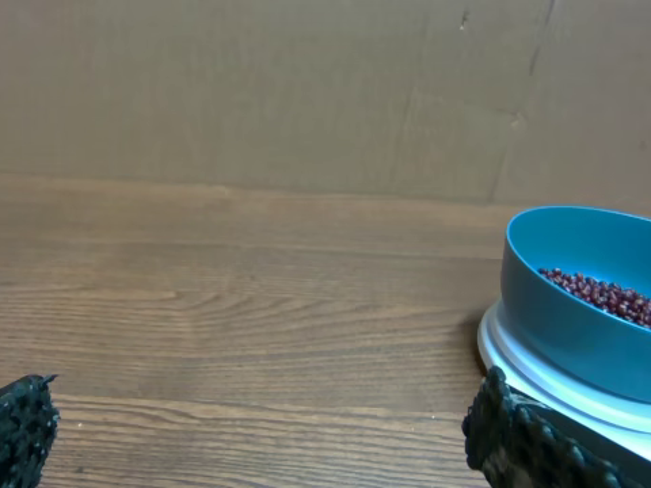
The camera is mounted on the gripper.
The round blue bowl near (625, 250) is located 38.5 centimeters from the end effector's fingertips.
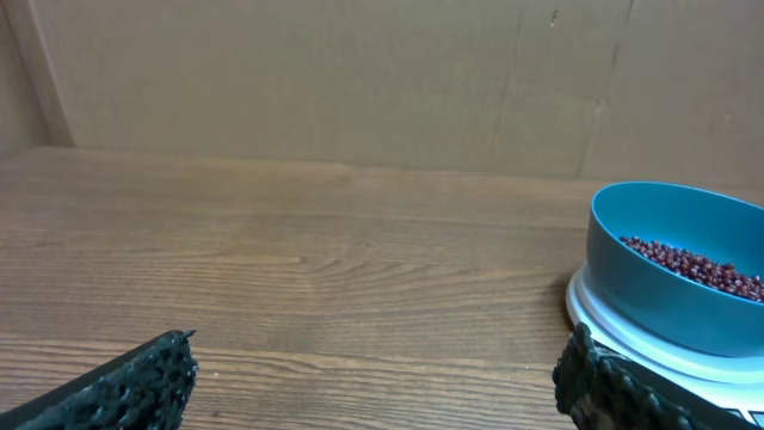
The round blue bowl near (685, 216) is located 38.3 centimeters from the end effector's fingertips.
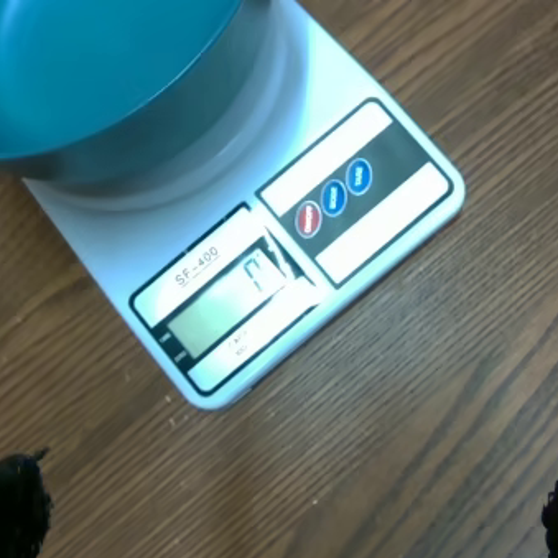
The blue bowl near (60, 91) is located 21.7 centimeters from the end effector's fingertips.
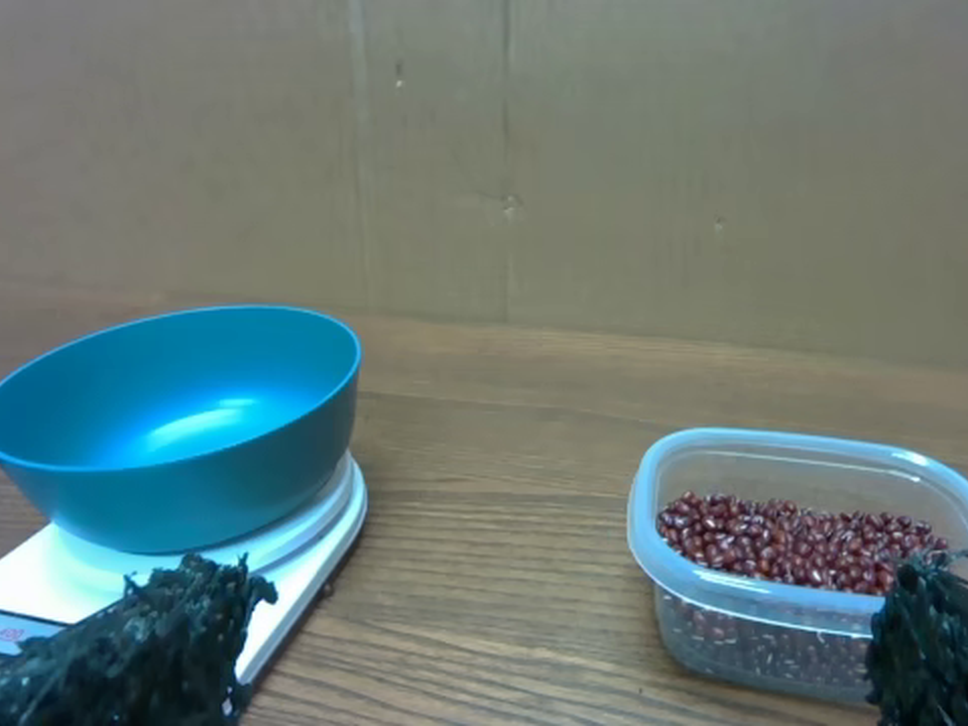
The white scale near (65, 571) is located 32.6 centimeters from the end effector's fingertips.
